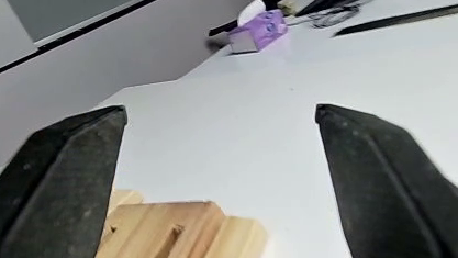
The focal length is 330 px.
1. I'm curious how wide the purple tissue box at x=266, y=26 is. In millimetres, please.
66
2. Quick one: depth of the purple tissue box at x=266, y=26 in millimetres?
772
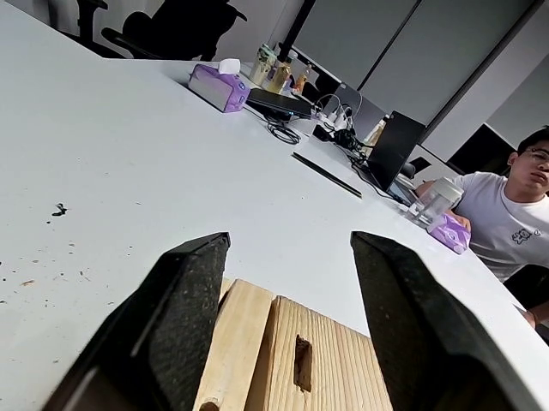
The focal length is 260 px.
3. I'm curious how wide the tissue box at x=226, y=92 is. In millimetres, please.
64
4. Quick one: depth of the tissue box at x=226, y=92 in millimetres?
541
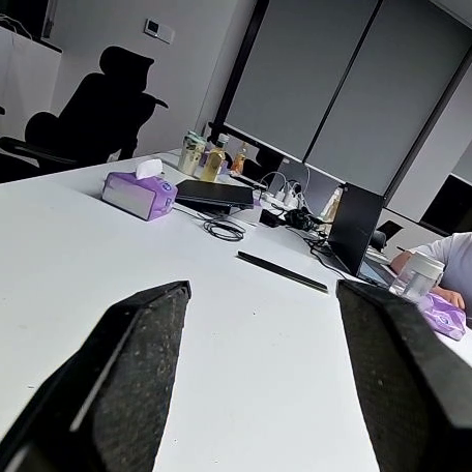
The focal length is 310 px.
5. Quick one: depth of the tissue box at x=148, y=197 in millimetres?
554
